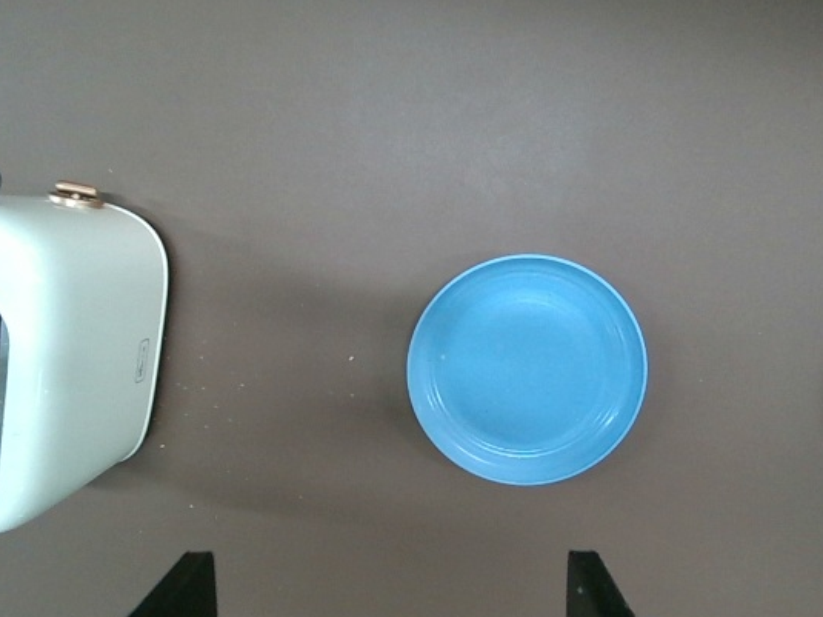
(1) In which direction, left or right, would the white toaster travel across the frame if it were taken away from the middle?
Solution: left
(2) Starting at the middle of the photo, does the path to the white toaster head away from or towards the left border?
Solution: towards
